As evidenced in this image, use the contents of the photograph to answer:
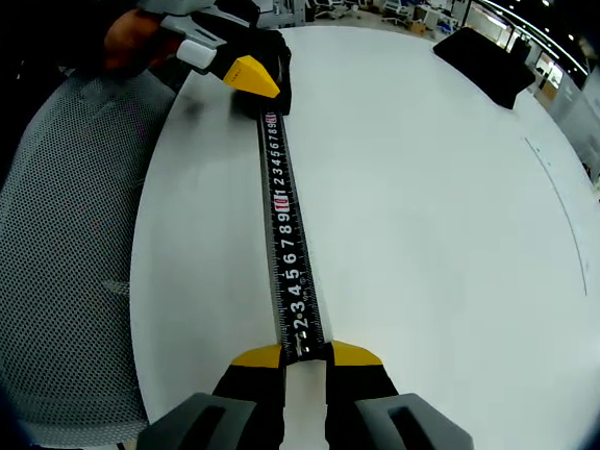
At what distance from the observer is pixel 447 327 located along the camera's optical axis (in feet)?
0.377

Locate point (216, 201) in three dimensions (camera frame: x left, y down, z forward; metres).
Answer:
(0.066, -0.019, 0.165)

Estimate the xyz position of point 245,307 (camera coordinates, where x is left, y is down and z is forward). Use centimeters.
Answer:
(3.5, 5.3, 13.2)

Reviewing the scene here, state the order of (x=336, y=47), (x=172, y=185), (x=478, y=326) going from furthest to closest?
(x=336, y=47) → (x=172, y=185) → (x=478, y=326)

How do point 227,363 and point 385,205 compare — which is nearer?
point 227,363

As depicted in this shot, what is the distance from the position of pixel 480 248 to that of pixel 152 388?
0.935 ft

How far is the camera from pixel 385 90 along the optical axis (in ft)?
0.696

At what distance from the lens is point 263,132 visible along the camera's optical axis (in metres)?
0.180

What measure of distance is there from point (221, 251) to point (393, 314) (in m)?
0.123

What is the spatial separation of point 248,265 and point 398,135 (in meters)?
0.172

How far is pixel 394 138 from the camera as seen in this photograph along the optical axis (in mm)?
180

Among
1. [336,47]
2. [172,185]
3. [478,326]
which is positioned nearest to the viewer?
[478,326]

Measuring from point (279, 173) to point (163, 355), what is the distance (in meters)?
0.164

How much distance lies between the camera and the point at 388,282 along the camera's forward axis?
0.132 meters

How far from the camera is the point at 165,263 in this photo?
0.148 meters

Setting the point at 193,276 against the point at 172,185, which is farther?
the point at 172,185

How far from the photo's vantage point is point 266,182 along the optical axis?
157 mm

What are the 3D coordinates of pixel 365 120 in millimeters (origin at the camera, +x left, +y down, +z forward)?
(-62, -102, 190)

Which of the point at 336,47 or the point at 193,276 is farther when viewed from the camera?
the point at 336,47

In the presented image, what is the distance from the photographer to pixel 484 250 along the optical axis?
0.435ft

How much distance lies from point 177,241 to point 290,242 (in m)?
0.093

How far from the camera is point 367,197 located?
15.7 centimetres

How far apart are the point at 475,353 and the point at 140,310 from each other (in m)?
0.261
